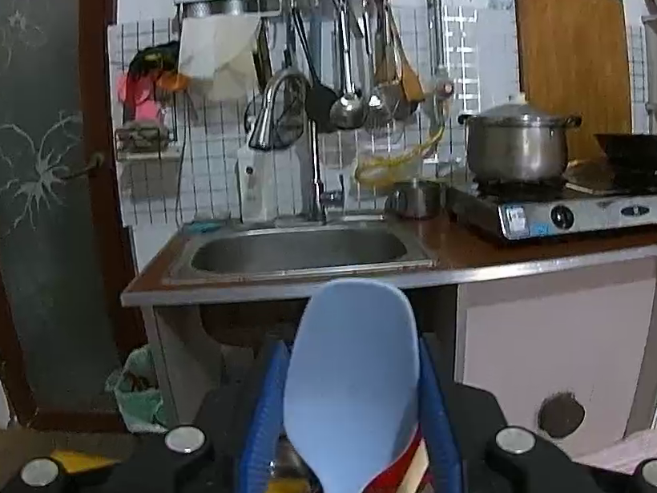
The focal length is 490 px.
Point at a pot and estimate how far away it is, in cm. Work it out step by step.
Location: (518, 146)
Edge pixels: (522, 103), (522, 187)
Apparent size = 187 − 103 = 84 px
Physical size ≈ 18.8 cm
Distance = focal length × physical size ÷ apparent size = 490 × 18.8 ÷ 84 = 109.7 cm
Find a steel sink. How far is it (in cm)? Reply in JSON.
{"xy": [298, 250], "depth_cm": 105.9}
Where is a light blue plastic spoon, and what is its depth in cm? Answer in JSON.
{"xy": [350, 414], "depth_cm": 10.5}
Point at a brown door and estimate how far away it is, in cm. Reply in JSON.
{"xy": [34, 142], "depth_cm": 129.7}
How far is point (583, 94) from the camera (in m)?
1.423
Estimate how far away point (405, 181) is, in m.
1.373
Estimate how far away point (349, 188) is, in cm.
135.1
